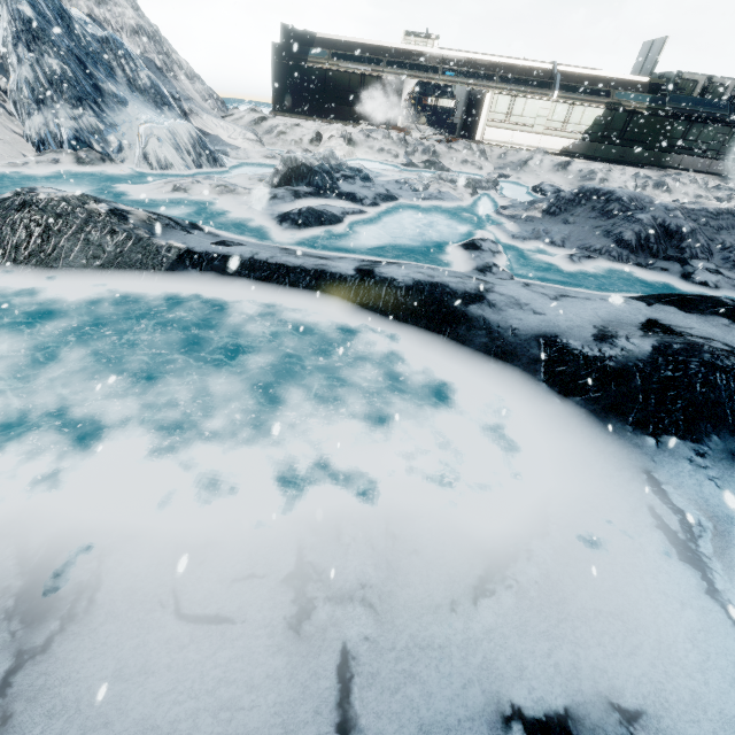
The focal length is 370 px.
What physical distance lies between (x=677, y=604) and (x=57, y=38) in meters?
23.6

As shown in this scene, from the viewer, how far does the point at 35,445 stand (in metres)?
4.15

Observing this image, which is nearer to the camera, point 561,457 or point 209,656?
point 209,656

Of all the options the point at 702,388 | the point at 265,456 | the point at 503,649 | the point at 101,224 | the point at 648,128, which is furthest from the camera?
the point at 648,128

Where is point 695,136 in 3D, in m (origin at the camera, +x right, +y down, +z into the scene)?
(20.31, -14.34, 22.77)

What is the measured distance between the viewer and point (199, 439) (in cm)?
445

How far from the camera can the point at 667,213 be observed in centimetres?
1157

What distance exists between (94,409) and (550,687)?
5.50 m

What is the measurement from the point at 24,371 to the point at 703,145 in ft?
113

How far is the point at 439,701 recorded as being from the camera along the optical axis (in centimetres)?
256

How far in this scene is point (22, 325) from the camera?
580 centimetres

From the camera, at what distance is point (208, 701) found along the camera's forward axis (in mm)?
2480

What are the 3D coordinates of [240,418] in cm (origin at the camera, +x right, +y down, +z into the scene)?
(-166, 67, 479)

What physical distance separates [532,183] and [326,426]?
21145mm

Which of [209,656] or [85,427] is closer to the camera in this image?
[209,656]

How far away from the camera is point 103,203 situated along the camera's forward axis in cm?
785

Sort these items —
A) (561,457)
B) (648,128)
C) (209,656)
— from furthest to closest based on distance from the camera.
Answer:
(648,128) > (561,457) > (209,656)

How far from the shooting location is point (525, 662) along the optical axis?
283cm

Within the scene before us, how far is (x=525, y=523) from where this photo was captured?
12.9 ft

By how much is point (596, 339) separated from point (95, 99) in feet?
63.4

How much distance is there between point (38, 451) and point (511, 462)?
18.0 feet

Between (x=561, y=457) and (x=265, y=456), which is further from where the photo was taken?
(x=561, y=457)

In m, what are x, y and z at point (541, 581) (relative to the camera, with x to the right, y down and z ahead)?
(1.60, 1.97, 3.38)
